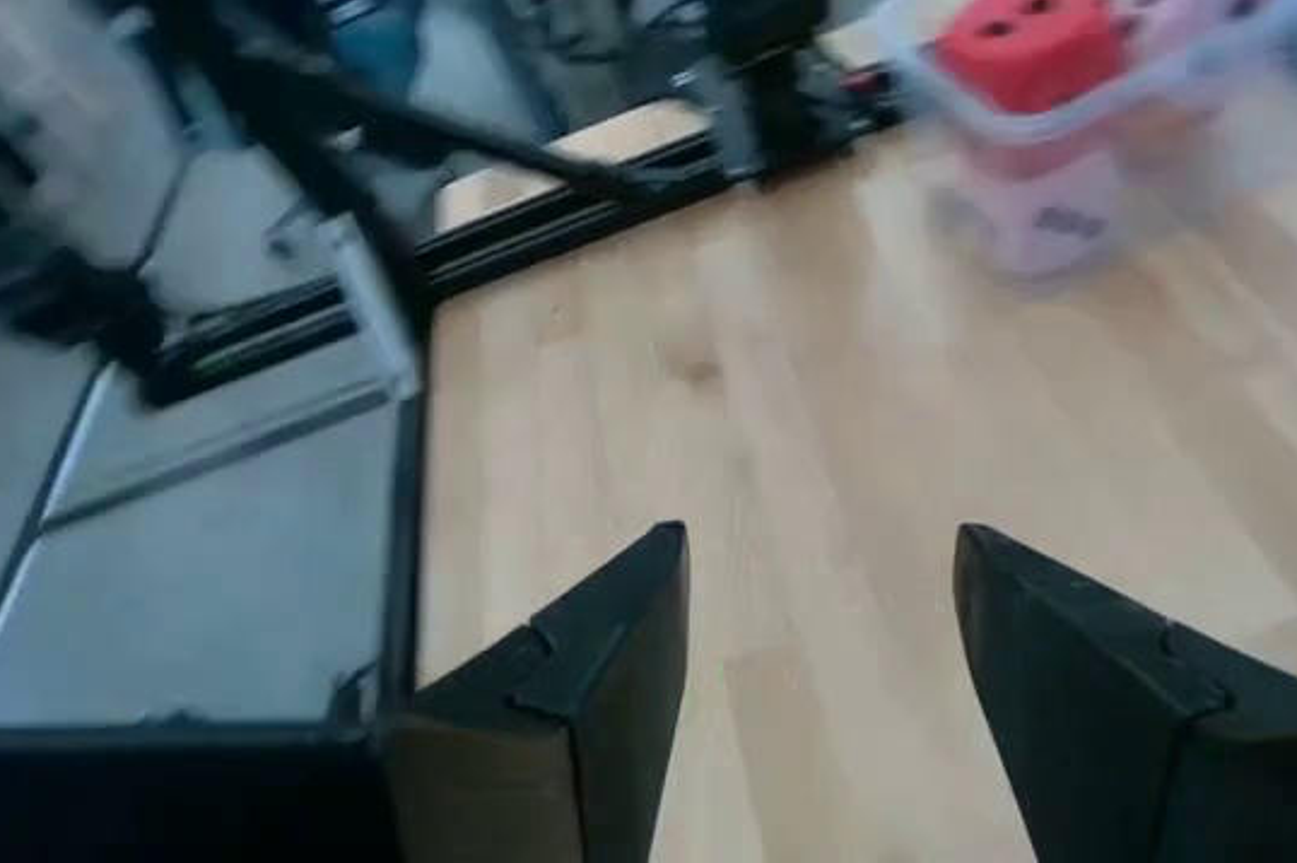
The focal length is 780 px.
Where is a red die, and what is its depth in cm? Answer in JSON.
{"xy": [1011, 51], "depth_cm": 41.4}
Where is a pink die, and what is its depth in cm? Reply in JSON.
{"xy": [1054, 225], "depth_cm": 49.0}
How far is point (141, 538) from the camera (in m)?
1.88
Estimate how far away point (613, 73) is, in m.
2.19
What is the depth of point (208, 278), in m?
2.50
